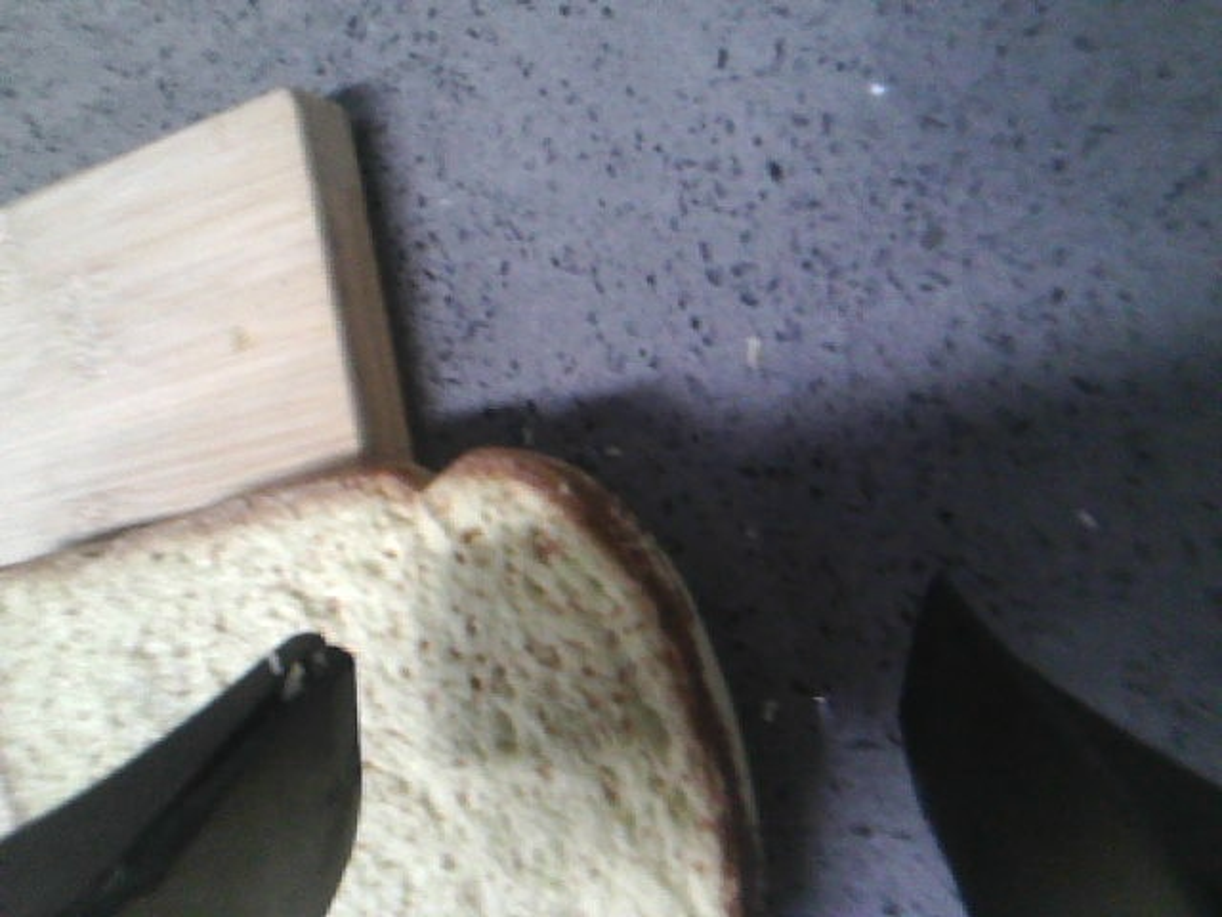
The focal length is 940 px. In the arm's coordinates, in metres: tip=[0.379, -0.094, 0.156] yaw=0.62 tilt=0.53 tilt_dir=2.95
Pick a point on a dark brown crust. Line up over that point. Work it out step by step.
Dark brown crust: at (686, 646)
Where the gripper would land: (683, 658)
Error right in the picture ≈ 0.000 m
Error up in the picture ≈ 0.002 m
Picture right, in the arm's axes = (cos(yaw), sin(yaw)) = (cos(0.62), sin(0.62)) = (0.814, 0.581)
Picture up, in the arm's axes = (-sin(yaw), cos(yaw)) = (-0.581, 0.814)
Move = error right × picture right + error up × picture up = 0.000 × (0.814, 0.581) + 0.002 × (-0.581, 0.814) = (-0.001, 0.002) m
Target = tip + move = (0.379, -0.094) + (-0.001, 0.002) = (0.378, -0.092) m
Length of the move = √((-0.001)² + 0.002²) = 0.002 m
Lined up to begin with (within 0.02 m)? 0.002 < 0.02, so yes
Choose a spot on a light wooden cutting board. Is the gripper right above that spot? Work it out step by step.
Light wooden cutting board: at (165, 325)
Where the gripper would land: (683, 658)
Error right in the picture ≈ -0.109 m
Error up in the picture ≈ 0.058 m
Picture right, in the arm's axes = (cos(yaw), sin(yaw)) = (cos(0.62), sin(0.62)) = (0.814, 0.581)
Picture up, in the arm's axes = (-sin(yaw), cos(yaw)) = (-0.581, 0.814)
Move = error right × picture right + error up × picture up = -0.109 × (0.814, 0.581) + 0.058 × (-0.581, 0.814) = (-0.122, -0.016) m
Target = tip + move = (0.379, -0.094) + (-0.122, -0.016) = (0.257, -0.110) m
Length of the move = √((-0.122)² + (-0.016)²) = 0.123 m
Lined up (within 0.02 m)? 0.123 ≥ 0.02, so no
